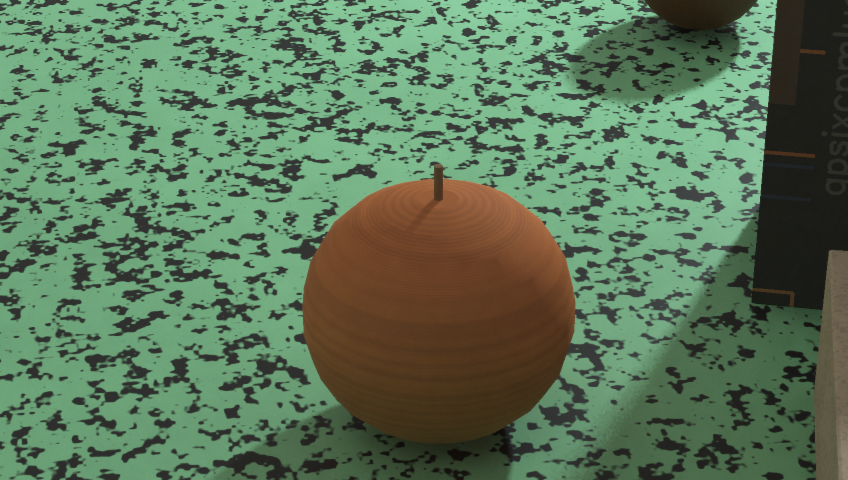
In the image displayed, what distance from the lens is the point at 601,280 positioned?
0.662 metres

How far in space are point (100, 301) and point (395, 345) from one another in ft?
0.483

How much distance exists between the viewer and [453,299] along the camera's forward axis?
0.539 metres

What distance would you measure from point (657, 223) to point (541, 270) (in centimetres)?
15.1

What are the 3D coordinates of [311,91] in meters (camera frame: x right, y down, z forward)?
(-0.044, -0.058, 0.791)

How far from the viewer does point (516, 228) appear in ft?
1.825

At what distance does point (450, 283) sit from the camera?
0.540 metres

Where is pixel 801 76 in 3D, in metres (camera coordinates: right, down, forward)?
(0.113, -0.049, 0.607)

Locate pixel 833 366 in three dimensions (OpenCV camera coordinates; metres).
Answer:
(0.107, 0.033, 0.527)

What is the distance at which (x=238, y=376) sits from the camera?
61.3 centimetres

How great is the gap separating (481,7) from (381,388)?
1.140 ft

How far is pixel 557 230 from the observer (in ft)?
2.270

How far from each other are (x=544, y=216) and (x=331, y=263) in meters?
0.160

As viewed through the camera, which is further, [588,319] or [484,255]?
[588,319]

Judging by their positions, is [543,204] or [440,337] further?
[543,204]

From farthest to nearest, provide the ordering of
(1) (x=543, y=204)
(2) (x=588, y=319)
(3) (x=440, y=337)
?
(1) (x=543, y=204) → (2) (x=588, y=319) → (3) (x=440, y=337)

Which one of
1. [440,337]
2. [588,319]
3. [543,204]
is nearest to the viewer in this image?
[440,337]

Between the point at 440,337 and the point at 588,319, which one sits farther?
the point at 588,319

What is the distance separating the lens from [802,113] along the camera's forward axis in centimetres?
61.3

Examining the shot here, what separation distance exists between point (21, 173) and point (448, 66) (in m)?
0.180

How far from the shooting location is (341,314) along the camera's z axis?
549mm

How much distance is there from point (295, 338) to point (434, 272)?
10.3 cm

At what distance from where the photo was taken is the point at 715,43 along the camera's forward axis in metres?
0.830
